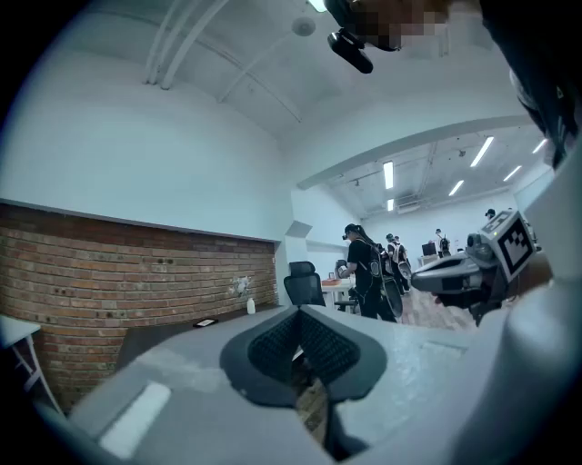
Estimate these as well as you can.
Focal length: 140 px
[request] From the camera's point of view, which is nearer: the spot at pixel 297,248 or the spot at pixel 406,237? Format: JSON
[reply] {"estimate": "spot at pixel 297,248"}
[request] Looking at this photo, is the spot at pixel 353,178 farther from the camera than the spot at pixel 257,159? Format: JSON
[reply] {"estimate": true}
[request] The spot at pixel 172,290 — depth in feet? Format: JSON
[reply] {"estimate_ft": 2.4}
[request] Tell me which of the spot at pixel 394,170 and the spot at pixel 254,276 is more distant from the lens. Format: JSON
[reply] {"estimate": "spot at pixel 394,170"}
